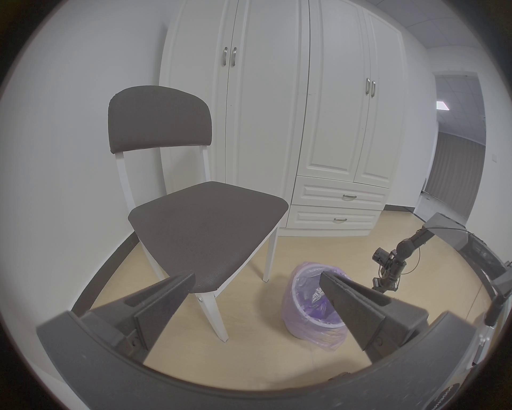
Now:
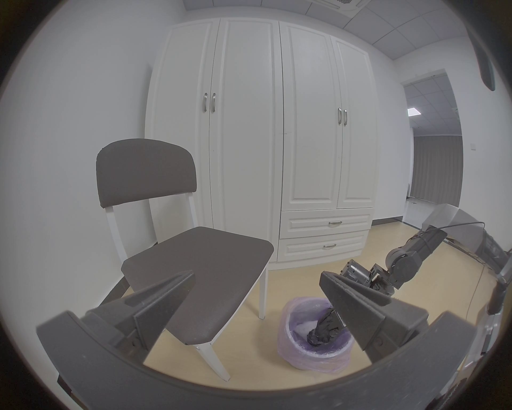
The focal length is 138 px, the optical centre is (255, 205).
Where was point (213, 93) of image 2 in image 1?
[234, 47]
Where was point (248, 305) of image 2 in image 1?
[253, 266]
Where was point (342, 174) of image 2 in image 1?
[364, 147]
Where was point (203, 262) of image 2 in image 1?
[214, 212]
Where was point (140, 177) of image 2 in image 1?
[153, 123]
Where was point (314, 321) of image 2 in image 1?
[319, 289]
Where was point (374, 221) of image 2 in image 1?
[386, 205]
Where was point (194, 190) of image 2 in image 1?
[209, 143]
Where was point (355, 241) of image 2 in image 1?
[366, 220]
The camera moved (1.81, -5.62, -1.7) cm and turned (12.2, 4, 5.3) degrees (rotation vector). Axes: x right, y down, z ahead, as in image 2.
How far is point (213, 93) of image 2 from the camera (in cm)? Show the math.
Match in image 1: (234, 47)
Lens distortion: too large to triangulate
Estimated depth: about 59.6 cm
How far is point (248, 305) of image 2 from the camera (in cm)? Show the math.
Match in image 1: (253, 266)
Lens distortion: too large to triangulate
Estimated depth: about 64.3 cm
